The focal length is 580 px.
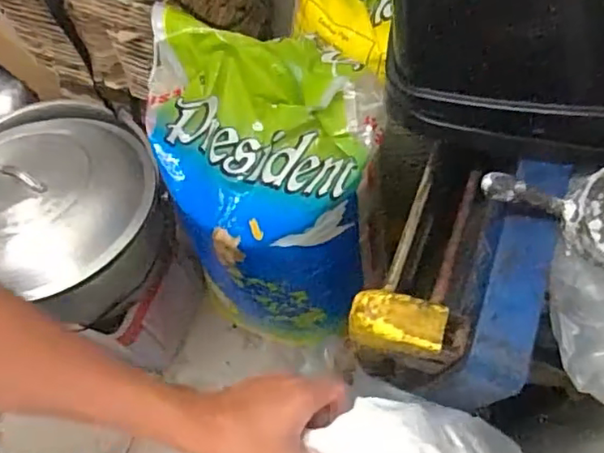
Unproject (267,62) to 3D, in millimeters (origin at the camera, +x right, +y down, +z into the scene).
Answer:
(-39, -186, 650)

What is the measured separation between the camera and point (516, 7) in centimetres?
44.9

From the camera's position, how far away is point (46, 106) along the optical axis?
0.944m

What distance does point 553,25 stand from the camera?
0.446 metres

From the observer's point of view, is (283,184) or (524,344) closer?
(524,344)

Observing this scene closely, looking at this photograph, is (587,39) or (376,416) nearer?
(587,39)

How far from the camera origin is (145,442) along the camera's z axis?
1339mm

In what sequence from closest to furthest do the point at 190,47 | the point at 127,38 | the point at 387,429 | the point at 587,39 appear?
the point at 587,39 → the point at 387,429 → the point at 190,47 → the point at 127,38

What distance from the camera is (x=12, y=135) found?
0.897 m

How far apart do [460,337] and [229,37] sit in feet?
1.305

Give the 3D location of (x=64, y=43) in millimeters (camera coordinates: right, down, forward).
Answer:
(-337, -261, 827)

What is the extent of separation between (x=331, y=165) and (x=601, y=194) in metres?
0.267

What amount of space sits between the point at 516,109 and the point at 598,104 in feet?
0.219

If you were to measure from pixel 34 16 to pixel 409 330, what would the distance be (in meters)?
0.663

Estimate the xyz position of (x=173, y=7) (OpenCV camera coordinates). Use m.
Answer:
(-0.143, -0.243, 0.639)

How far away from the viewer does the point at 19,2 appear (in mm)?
769

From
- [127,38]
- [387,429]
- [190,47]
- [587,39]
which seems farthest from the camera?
[127,38]

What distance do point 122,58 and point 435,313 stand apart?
579mm

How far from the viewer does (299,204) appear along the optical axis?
2.084 ft

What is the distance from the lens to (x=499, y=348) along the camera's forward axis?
465 mm

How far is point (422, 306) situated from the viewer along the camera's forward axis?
19.27 inches

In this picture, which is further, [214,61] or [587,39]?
[214,61]

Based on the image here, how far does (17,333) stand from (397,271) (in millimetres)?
363
